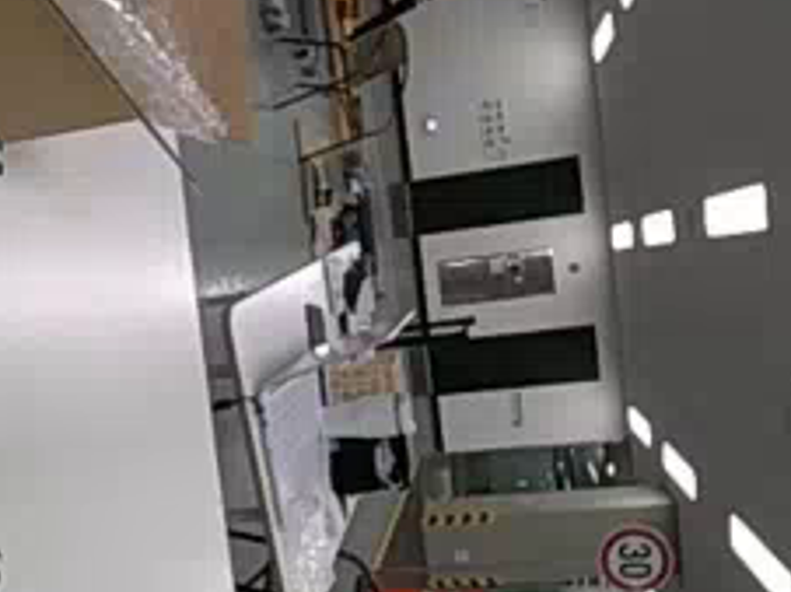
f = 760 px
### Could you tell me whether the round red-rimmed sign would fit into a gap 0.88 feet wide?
no

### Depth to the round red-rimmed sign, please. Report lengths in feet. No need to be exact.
roughly 16 feet

